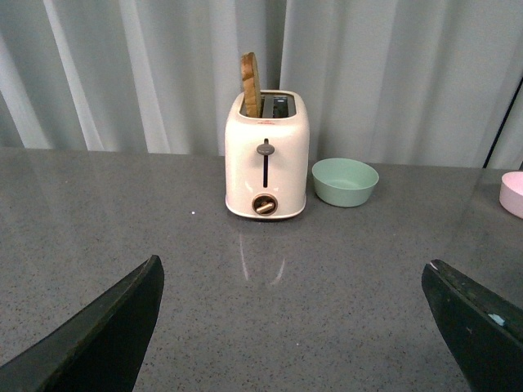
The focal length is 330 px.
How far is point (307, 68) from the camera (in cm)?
64.7
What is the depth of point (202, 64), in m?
0.675
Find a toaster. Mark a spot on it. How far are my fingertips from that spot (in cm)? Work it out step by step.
Where the fingertips would meet: pixel (289, 269), depth ≈ 10.2 cm
Toaster: pixel (267, 146), depth ≈ 44.5 cm
Ahead = object depth - fingertip depth = 44.5 - 10.2 = 34.3 cm
Right of the fingertips ≈ 0.0 cm
Down from the fingertips ≈ -9.5 cm
Total distance = sqrt(ahead^2 + right^2 + down^2) = sqrt(34.3^2 + 0.0^2 + (-9.5)^2) = 35.6 cm
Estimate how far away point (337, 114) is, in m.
0.699
